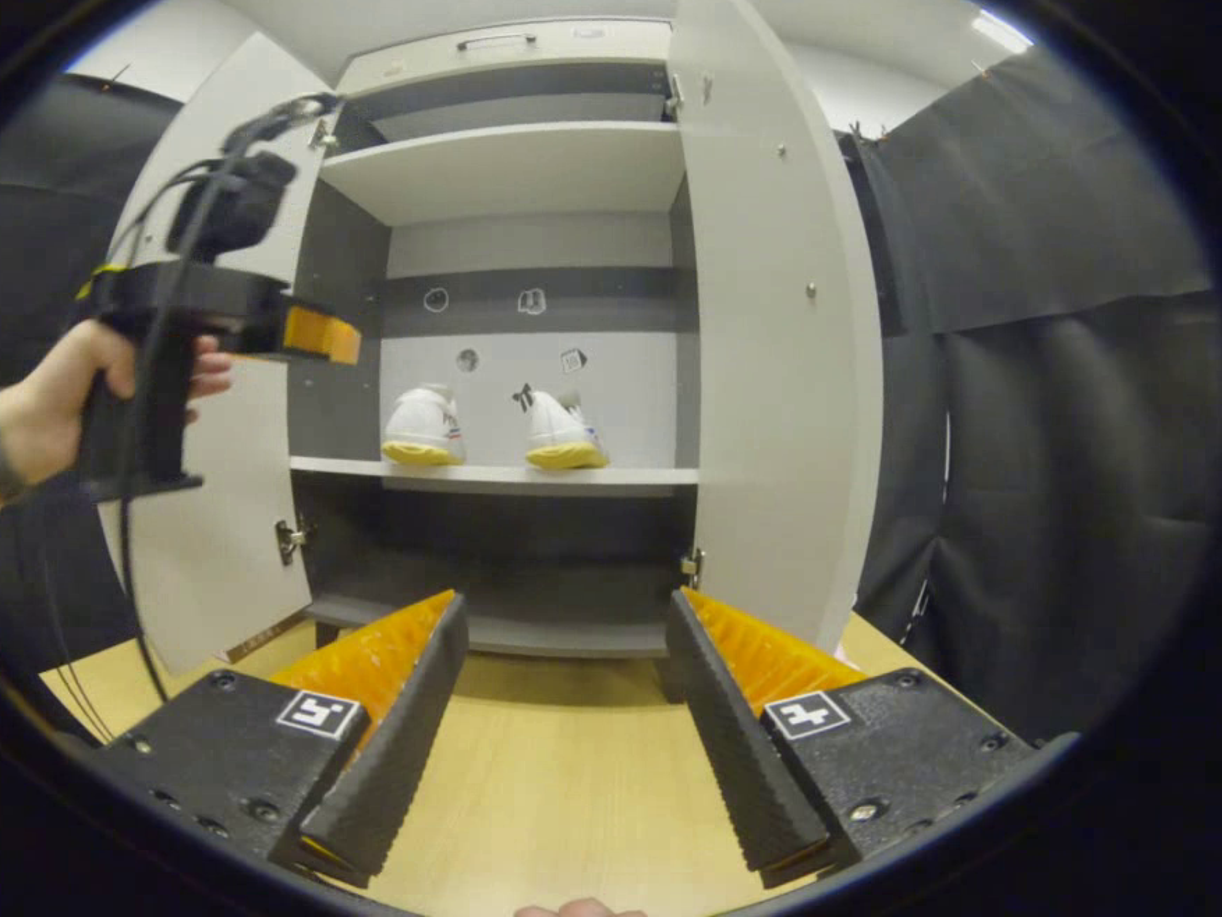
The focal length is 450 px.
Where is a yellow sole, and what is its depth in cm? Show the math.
Position in the image: (567, 455)
Edges: (527, 458), (602, 454)
Size in the image = sqrt((602 - 527)^2 + (458 - 454)^2) = 75 px
Physical size: about 7.1 cm
Distance from the camera = focal length * physical size / size in the image = 450 * 7.1 / 75 = 42.6 cm
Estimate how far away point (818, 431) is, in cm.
18.6
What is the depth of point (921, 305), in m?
0.81
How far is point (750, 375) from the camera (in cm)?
28.0
